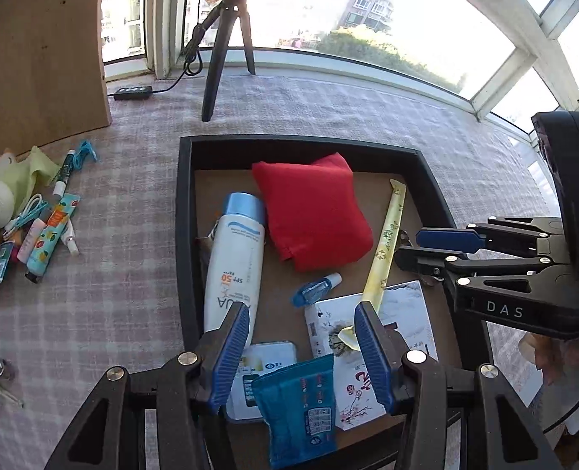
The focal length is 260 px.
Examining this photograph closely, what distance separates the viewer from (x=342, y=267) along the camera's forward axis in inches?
10.48

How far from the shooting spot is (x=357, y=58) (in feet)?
1.467

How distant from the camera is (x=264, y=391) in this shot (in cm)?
15.6

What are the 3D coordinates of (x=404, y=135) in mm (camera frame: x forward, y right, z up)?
(408, 205, 181)

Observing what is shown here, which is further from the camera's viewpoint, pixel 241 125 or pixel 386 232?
pixel 241 125

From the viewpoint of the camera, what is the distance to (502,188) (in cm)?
45.9

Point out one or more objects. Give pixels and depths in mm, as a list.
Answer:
- blue packet (296, 408): 166 mm
- white sunscreen bottle (233, 266): 200 mm
- red pouch (313, 216): 238 mm
- black tray (187, 224): 199 mm
- long yellow sachet (386, 241): 254 mm
- tripod (227, 40): 244 mm

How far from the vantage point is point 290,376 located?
6.47 inches

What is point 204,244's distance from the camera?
22.0 centimetres

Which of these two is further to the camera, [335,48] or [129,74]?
[335,48]

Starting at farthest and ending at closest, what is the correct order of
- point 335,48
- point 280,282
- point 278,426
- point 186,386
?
point 335,48, point 280,282, point 278,426, point 186,386

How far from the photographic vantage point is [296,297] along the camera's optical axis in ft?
0.723

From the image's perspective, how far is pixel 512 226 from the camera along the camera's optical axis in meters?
0.150

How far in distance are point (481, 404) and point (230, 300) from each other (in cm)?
17.2

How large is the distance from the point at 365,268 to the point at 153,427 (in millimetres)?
272

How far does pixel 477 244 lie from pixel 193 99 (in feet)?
1.276

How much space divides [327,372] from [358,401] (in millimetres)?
44

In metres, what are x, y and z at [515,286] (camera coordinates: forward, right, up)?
(0.089, 0.111, -0.025)
